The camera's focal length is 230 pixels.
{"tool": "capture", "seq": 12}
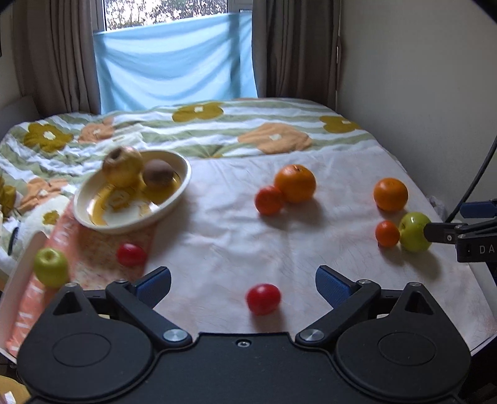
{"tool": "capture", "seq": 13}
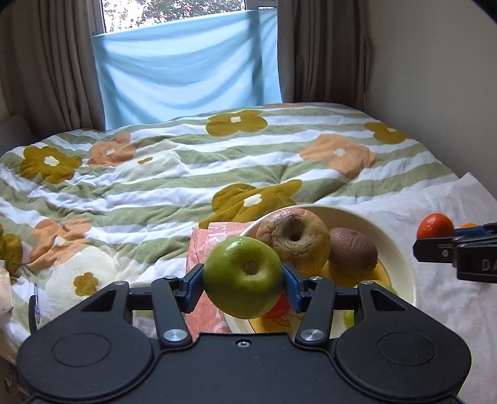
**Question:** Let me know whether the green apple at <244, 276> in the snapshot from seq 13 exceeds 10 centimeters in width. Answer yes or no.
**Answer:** no

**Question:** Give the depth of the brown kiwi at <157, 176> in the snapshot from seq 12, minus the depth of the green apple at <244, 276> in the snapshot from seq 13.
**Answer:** 20 centimeters

